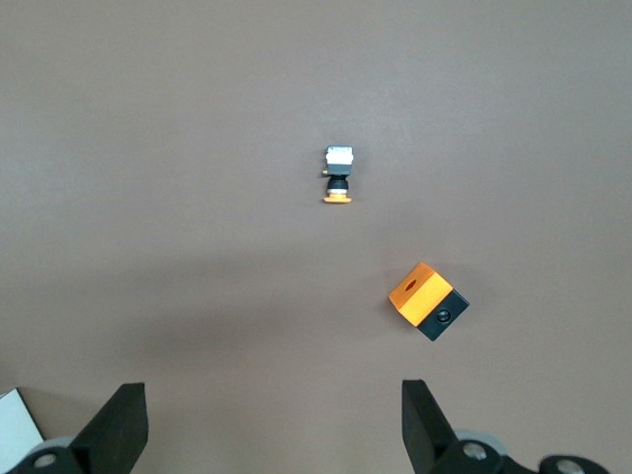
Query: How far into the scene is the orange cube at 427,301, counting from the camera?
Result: 57.5 cm
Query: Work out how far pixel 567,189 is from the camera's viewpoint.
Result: 63.2 cm
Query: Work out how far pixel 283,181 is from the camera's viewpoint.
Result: 62.5 cm
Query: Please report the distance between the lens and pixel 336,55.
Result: 60.2 cm
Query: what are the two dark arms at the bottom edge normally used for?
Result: gripping and picking up objects
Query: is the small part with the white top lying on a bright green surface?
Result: no, the surface is plain grey-beige
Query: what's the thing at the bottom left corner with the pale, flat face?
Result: can't tell, just a pale flat-faced object partly out of frame
